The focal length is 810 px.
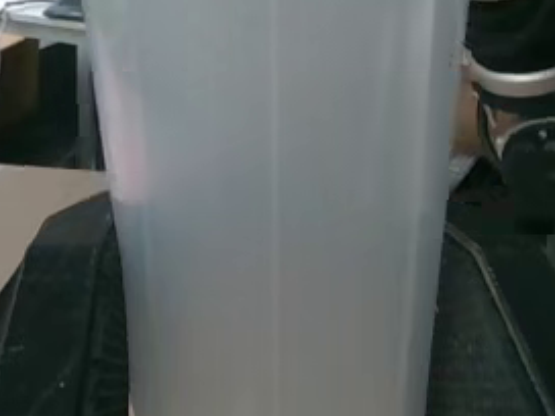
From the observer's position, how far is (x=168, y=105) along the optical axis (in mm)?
70

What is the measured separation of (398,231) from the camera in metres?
0.07

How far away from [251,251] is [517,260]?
0.02 meters

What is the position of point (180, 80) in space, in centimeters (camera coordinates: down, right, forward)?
(-1.1, -0.8, 6.8)

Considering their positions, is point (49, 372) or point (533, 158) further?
point (533, 158)

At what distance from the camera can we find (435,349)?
8.4 cm

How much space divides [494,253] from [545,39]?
0.28 meters

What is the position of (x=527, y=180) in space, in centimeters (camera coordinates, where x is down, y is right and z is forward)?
(-1.3, 11.3, 38.4)

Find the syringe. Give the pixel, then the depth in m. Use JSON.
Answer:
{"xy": [278, 190], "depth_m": 0.071}

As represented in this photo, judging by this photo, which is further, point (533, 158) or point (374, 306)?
point (533, 158)

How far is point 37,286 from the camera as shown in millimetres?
71

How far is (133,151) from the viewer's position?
0.07 metres

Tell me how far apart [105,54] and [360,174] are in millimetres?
25

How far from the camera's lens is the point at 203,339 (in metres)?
0.08

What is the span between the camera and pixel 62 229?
7.9cm

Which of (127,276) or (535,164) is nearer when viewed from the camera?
(127,276)

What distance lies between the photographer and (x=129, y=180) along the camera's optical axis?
7.4 centimetres
